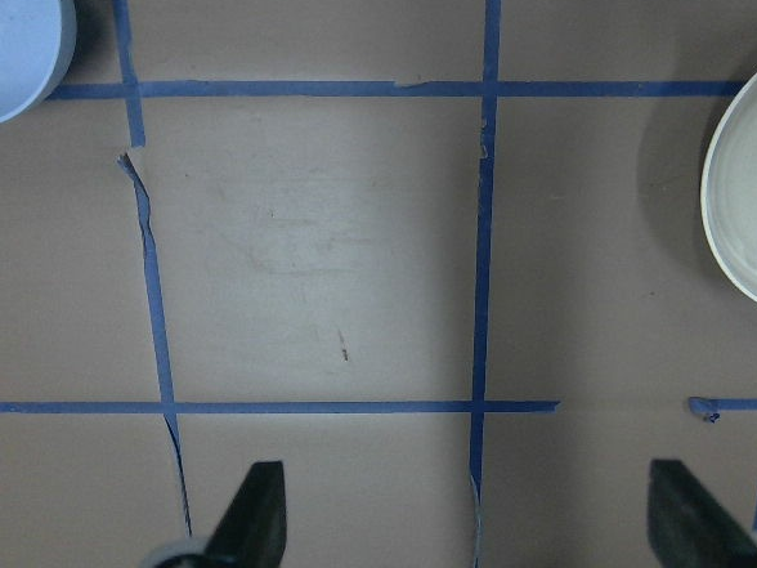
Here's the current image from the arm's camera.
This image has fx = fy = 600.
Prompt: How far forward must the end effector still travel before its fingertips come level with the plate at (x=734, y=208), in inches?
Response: 10.4 inches

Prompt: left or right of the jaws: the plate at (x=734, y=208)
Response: right

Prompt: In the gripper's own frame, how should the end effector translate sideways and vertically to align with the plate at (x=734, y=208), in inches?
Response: 8.2 inches right, then 2.6 inches up

